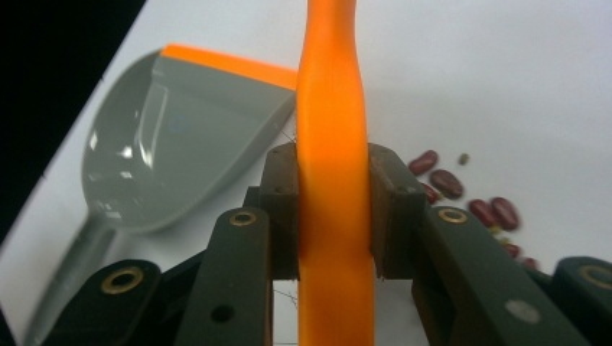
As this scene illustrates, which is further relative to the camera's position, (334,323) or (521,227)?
(521,227)

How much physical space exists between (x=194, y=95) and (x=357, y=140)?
210 millimetres

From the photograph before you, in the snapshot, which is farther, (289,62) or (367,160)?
(289,62)

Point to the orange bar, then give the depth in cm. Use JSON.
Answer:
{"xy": [332, 179], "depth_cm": 7.8}

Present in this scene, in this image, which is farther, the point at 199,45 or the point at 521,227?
the point at 199,45

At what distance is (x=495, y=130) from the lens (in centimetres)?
14.7

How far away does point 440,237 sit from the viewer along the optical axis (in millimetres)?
65

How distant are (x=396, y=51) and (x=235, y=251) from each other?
0.541ft

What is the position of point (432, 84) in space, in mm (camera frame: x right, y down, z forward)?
(68, -48, 168)

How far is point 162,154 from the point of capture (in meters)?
0.255

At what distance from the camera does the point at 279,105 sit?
0.193 metres

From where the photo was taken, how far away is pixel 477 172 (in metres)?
0.146

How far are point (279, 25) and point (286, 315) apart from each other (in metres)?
0.201

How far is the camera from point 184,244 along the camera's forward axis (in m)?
0.220

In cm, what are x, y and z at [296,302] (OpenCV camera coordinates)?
(-0.5, 7.0, 17.0)

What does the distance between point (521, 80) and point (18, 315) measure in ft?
1.435

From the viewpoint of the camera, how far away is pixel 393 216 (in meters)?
0.072

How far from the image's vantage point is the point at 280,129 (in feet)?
0.673
